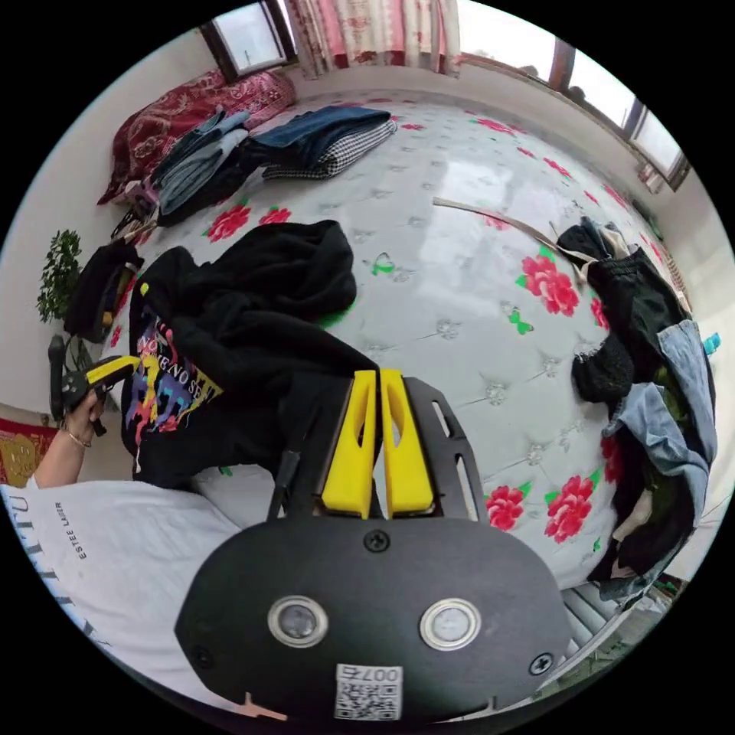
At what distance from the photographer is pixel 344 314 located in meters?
0.386

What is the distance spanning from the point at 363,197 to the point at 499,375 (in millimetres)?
535

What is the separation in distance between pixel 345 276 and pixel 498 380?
333mm

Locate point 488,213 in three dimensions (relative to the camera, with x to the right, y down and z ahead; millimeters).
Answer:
(321, -414, 408)

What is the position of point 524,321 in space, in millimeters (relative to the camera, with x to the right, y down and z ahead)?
(318, -104, 353)

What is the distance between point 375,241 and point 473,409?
0.389 metres

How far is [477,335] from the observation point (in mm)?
357

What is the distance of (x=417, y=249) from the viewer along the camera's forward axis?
40.0 cm

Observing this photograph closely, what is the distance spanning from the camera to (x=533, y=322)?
13.82 inches

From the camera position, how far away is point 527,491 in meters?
0.296

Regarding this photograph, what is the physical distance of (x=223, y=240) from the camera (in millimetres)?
479

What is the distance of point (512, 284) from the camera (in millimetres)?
369

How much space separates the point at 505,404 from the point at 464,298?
0.694ft

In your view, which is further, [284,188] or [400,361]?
[284,188]

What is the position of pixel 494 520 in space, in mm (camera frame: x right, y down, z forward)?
(234, 263, 293)

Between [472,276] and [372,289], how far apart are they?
20.7 centimetres

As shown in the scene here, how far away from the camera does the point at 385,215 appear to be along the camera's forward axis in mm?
427

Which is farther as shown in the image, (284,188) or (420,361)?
(284,188)

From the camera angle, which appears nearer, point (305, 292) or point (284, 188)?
point (305, 292)

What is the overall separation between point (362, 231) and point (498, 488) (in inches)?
23.04

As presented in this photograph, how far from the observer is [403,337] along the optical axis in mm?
368
